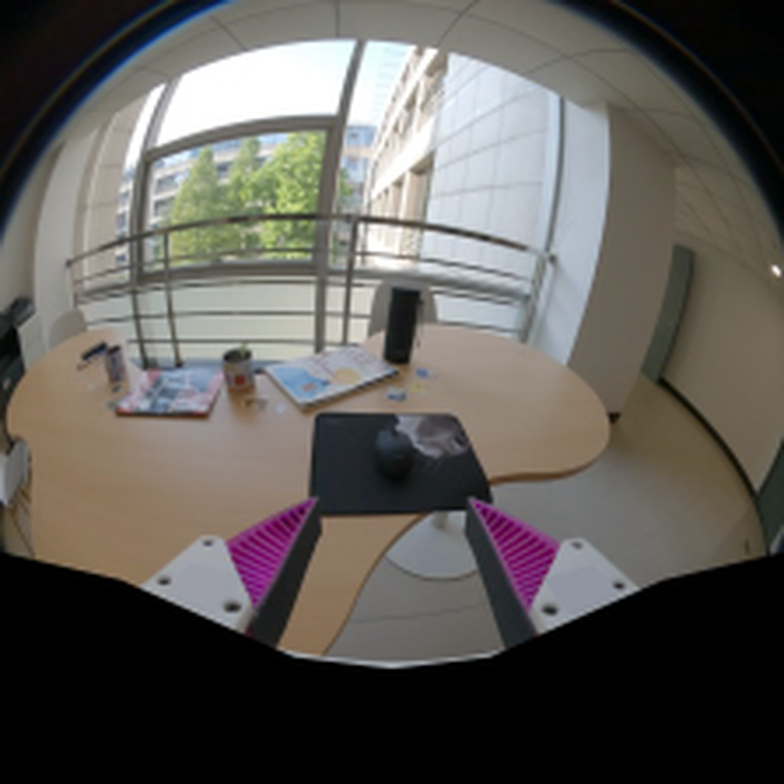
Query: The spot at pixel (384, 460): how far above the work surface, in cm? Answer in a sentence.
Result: Its height is 2.4 centimetres.
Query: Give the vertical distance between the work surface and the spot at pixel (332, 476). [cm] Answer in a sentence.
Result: It's 0.0 centimetres up.
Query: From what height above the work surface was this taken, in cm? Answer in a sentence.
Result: It's 37.3 centimetres up.
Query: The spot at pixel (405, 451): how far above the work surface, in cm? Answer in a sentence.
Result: It's 3.6 centimetres up.
